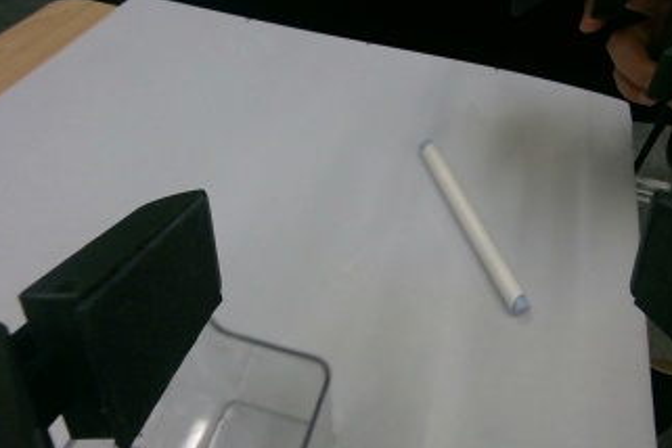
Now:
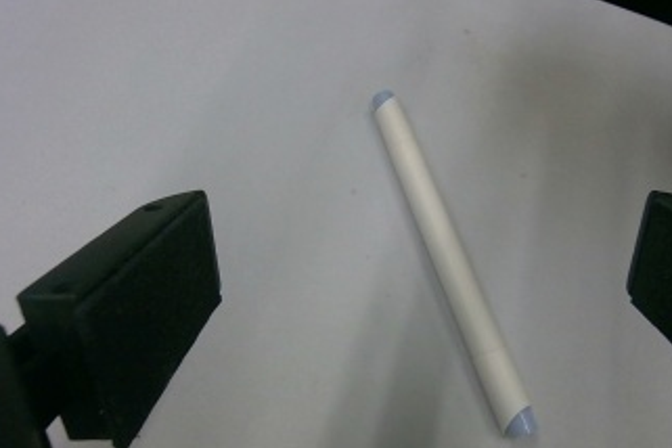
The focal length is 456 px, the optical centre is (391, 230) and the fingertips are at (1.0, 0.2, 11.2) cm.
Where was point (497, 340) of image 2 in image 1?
[502, 262]
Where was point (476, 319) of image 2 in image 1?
[489, 253]
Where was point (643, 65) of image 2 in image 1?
[586, 121]
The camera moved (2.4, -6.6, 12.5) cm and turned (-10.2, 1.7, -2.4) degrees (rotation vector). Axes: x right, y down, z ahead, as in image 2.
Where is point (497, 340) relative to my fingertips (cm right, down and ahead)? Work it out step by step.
Same point in image 1: (502, 262)
Lens distortion: small
Corrected for the turn = (502, 262) rotated by (10.2, -1.7, 2.4) degrees = (488, 185)
Disparity in y = 185 - 340 = -155 px
Pixels from centre = 185 - 230 = -45 px
Depth = (focal length * move down - pixels from centre * move ahead) / disparity = (456 * (-6.6) - (-45) * 12.5) / (-155) = (-3009.6 - (-562.5)) / (-155) = -2447.1 / (-155) = 15.8 cm
Right of the camera = (x - centre x) * depth / focal length = (497 - 391) * 15.8 / 456 = 3.7 cm
Down from the camera = (y - centre y) * depth / focal length = (340 - 230) * 15.8 / 456 = 3.8 cm
Offset = (right, down, depth) - fingertips = (3.7, 3.8, 15.8) - (1.0, 0.2, 11.2) = (2.7, 3.6, 4.6) cm
Between the fingers? no
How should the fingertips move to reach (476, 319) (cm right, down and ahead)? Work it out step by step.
Same point in image 1: (489, 253)
Lens distortion: small
Corrected for the turn = (489, 253) rotated by (10.2, -1.7, 2.4) degrees = (476, 175)
Disparity in y = 175 - 319 = -144 px
Pixels from centre = 175 - 230 = -55 px
Depth = (focal length * move down - pixels from centre * move ahead) / disparity = (456 * (-6.6) - (-55) * 12.5) / (-144) = (-3009.6 - (-687.5)) / (-144) = -2322.1 / (-144) = 16.1 cm
Right of the camera = (x - centre x) * depth / focal length = (476 - 391) * 16.1 / 456 = 3.0 cm
Down from the camera = (y - centre y) * depth / focal length = (319 - 230) * 16.1 / 456 = 3.1 cm
Offset = (right, down, depth) - fingertips = (3.0, 3.1, 16.1) - (1.0, 0.2, 11.2) = (2.0, 2.9, 4.9) cm
Between the fingers? no
